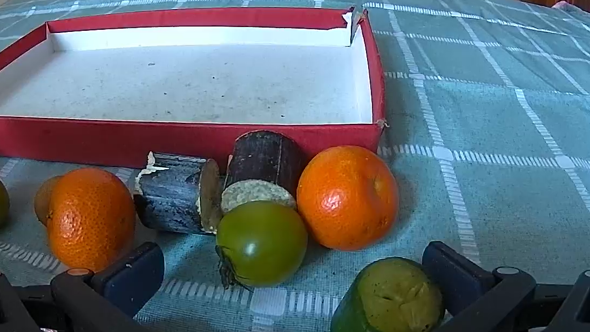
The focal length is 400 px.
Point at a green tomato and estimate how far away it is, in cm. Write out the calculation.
Location: (260, 237)
Opposite edges: (216, 244), (307, 244)
Apparent size = 307 − 216 = 91 px
Actual size ≈ 3.3 cm
Distance = focal length × actual size / apparent size = 400 × 3.3 / 91 = 14.5 cm
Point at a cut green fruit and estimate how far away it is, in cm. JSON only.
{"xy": [392, 303], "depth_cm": 11.5}
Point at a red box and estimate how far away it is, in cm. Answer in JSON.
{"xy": [113, 87], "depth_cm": 28.7}
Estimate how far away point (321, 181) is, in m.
0.152
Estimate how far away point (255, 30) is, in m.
0.343
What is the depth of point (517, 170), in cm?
21.4
